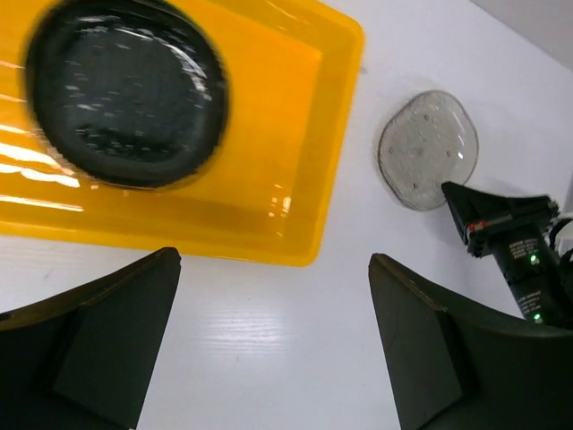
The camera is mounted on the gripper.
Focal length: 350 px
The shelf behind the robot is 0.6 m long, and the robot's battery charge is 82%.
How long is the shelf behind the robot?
The shelf behind the robot is 0.6 m long.
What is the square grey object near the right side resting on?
The grey object isn't square but roughly round, and it rests on a white surface.
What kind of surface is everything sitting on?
Everything is sitting on a smooth, white, slightly shiny surface.
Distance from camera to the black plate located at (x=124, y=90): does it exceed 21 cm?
Yes
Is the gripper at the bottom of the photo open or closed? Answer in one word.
Open
